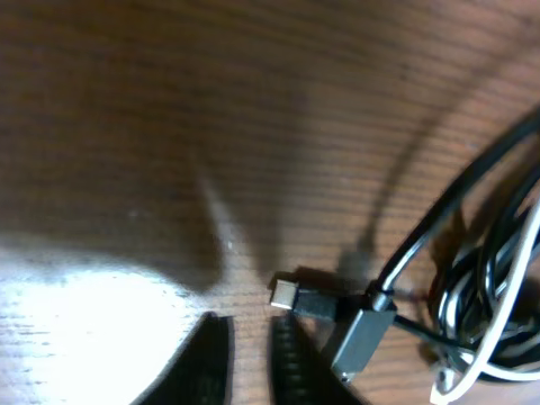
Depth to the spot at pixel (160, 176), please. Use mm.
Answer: 84
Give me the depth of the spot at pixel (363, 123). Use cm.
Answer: 9.8
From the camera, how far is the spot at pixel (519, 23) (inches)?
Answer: 4.0
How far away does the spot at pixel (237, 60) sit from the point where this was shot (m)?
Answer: 0.079
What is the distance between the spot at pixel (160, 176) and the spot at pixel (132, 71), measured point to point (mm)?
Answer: 24
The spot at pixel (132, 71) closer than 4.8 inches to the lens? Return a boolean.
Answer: true
